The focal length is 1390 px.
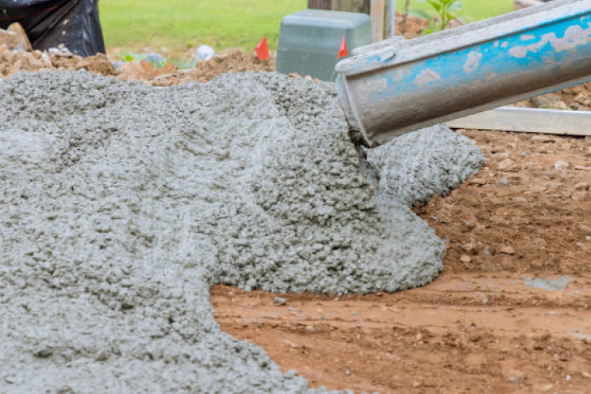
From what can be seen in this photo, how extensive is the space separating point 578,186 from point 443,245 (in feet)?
4.51

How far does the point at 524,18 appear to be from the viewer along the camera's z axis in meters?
5.37

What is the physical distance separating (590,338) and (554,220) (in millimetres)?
1766

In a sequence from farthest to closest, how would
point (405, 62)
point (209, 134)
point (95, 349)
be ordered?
1. point (209, 134)
2. point (405, 62)
3. point (95, 349)

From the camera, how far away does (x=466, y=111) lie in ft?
18.6

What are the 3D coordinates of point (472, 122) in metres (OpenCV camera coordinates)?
(1.11, -0.47, 8.73)

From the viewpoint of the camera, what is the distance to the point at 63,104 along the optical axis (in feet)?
24.1

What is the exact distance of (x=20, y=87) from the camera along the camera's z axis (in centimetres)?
754

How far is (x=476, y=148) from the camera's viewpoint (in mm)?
7947

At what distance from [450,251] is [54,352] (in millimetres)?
2344

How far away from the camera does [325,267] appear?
5.51 metres

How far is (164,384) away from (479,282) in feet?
6.60

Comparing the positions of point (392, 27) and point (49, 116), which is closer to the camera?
point (49, 116)

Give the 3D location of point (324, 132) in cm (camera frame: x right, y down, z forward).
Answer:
(13, -28, 608)

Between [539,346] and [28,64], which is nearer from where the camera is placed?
[539,346]

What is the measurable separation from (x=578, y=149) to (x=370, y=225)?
2.68 meters

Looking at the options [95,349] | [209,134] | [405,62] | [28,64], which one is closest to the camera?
[95,349]

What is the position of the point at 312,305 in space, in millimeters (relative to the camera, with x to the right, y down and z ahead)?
(65, 412, 5280)

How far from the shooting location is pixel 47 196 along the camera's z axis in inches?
231

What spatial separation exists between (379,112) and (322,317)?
968 mm

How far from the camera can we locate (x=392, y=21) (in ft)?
35.5

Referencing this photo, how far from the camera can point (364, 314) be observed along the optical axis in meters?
5.15

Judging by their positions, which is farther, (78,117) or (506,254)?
(78,117)
